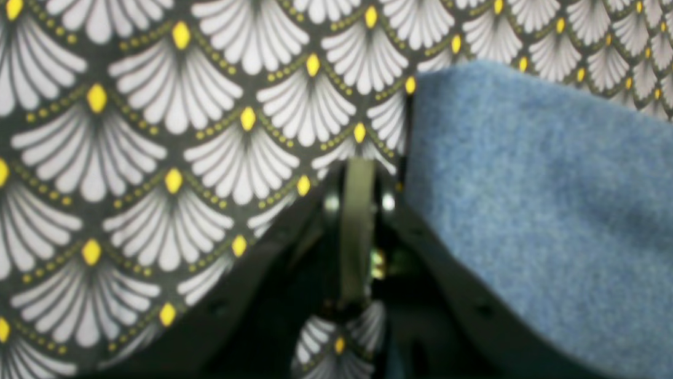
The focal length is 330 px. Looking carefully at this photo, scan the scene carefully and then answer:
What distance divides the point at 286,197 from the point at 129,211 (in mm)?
46

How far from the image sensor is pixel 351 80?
120mm

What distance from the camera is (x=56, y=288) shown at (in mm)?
92

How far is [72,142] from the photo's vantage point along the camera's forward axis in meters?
0.091

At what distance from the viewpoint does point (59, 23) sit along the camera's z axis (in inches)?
3.53

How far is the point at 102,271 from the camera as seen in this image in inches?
3.78

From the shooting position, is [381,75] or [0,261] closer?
[0,261]

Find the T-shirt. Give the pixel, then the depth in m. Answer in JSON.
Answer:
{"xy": [563, 211], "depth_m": 0.129}

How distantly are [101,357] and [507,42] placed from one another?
19.4 centimetres

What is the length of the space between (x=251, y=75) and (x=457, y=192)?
7.9cm

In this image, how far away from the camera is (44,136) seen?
0.293 feet

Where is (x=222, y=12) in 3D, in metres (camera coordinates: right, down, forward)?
(-0.034, -0.053, 0.104)

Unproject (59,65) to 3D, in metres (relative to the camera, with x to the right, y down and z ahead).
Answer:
(-0.072, -0.032, 0.090)

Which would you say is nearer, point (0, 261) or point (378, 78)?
point (0, 261)

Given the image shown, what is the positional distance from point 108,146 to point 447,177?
0.105 meters

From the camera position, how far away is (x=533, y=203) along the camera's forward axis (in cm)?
12.5

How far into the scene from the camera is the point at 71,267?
3.67 inches
